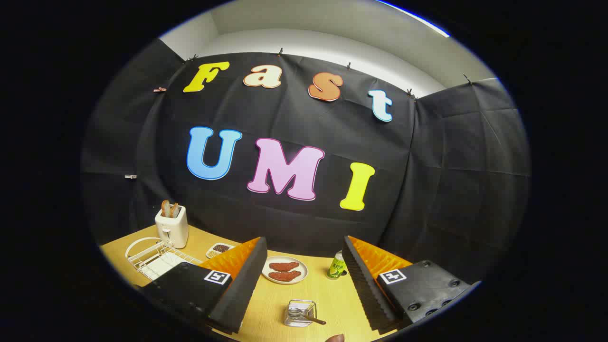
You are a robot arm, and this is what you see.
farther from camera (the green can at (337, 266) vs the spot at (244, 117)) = spot at (244, 117)
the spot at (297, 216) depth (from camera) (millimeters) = 779
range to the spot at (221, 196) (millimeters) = 714
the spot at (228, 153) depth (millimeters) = 705
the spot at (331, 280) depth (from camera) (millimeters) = 498
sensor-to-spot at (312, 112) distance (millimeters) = 765
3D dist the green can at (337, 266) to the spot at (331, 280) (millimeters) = 98
